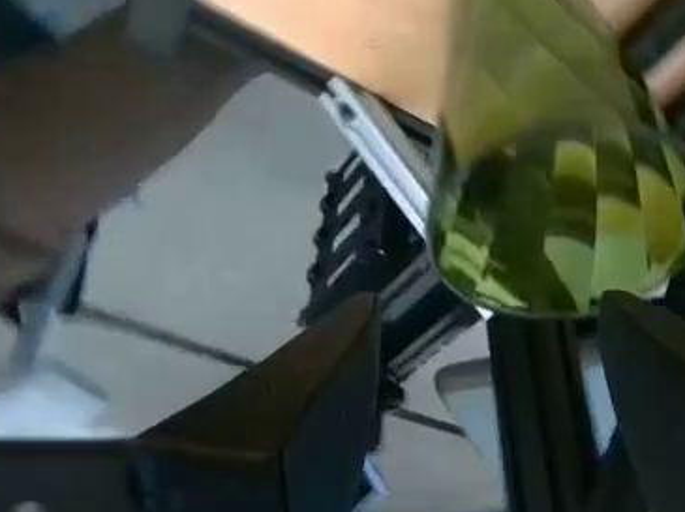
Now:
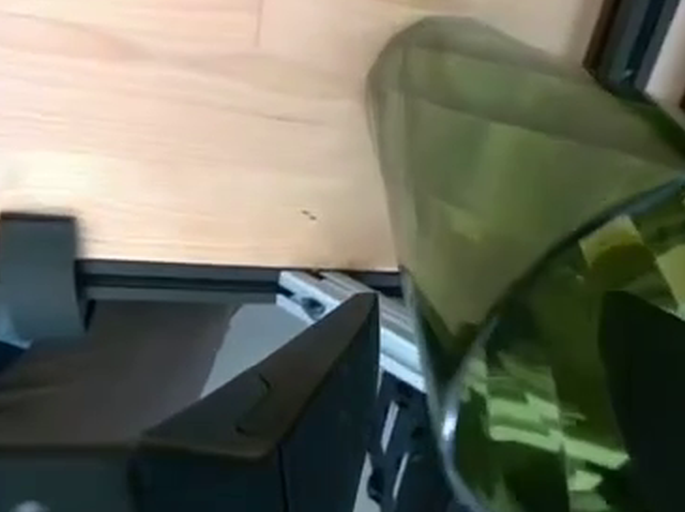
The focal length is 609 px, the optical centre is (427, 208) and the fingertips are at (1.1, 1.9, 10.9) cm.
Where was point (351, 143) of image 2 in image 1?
[433, 7]
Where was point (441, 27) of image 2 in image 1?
out of view
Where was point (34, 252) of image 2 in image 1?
out of view
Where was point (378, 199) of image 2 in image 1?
[437, 58]
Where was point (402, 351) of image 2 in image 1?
[399, 173]
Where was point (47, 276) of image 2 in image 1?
[168, 3]
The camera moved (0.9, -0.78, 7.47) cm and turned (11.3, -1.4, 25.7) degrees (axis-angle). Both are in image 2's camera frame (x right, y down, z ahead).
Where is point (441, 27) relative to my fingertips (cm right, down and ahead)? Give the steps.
Same point in image 1: out of view, so can't triangulate
Depth by eye ≈ 21.8 cm
Right of the camera = (x - centre x) * depth / focal length = (441 - 427) * 21.8 / 609 = 0.5 cm
Down from the camera = (y - centre y) * depth / focal length = (27 - 208) * 21.8 / 609 = -6.5 cm
From the fingertips = (right, down, depth) - fingertips = (0.5, -6.5, 21.8) - (1.1, 1.9, 10.9) = (-0.6, -8.4, 10.9) cm
Between the fingers? no
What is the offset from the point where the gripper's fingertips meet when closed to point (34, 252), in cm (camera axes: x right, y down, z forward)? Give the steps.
Same point in image 1: out of view, so can't triangulate
Depth by eye ≈ 23.2 cm
Right of the camera = (x - centre x) * depth / focal length = (34 - 427) * 23.2 / 609 = -15.0 cm
Down from the camera = (y - centre y) * depth / focal length = (252 - 208) * 23.2 / 609 = 1.7 cm
From the fingertips = (right, down, depth) - fingertips = (-15.0, 1.7, 23.2) - (1.1, 1.9, 10.9) = (-16.1, -0.2, 12.3) cm
Between the fingers? no
